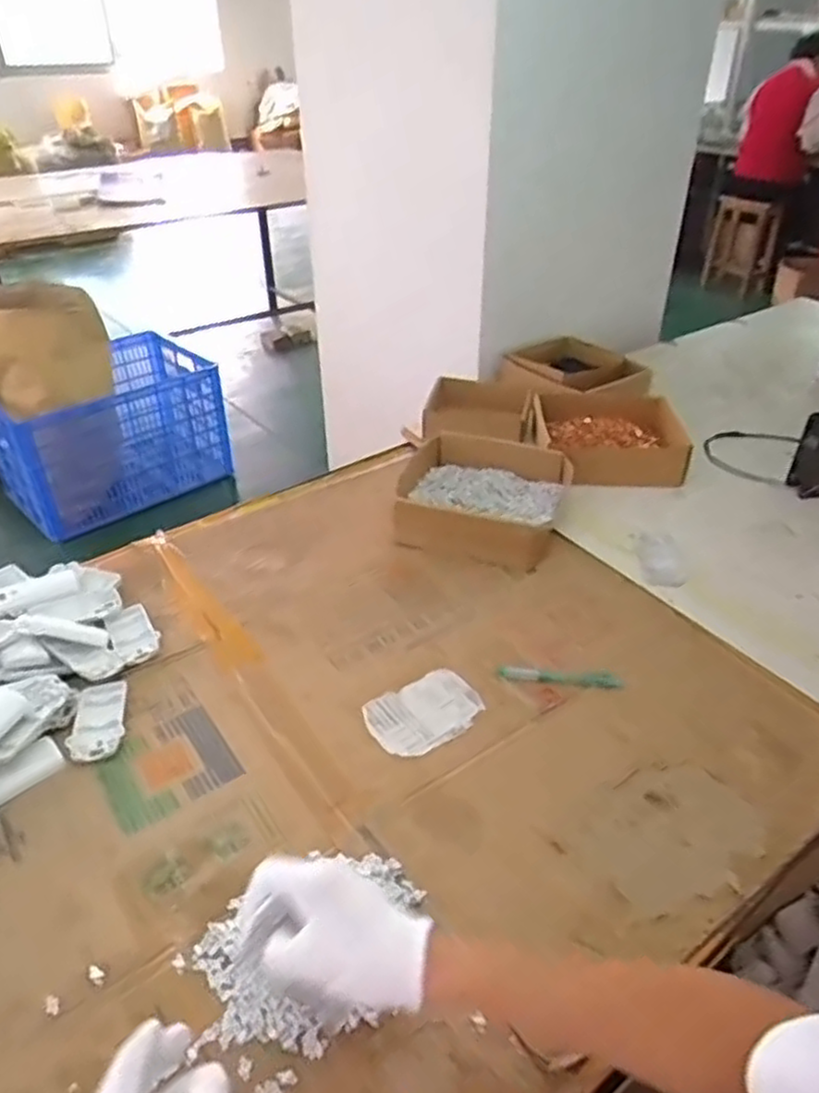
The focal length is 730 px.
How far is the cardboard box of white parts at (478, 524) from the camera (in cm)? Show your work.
Opposite edges: (398, 480), (554, 517)
True span ≈ 22.0 cm
Span in the image = √((554 − 398)² + (517 − 480)²) = 160 px
Distance from the camera = focal length × true span ÷ span in the image = 730 × 22.0 ÷ 160 = 100.4 cm
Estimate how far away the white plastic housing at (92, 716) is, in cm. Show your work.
Opposite edges: (96, 685), (96, 762)
True span ≈ 7.8 cm
Span in the image = 762 − 685 = 77 px
Distance from the camera = focal length × true span ÷ span in the image = 730 × 7.8 ÷ 77 = 73.9 cm
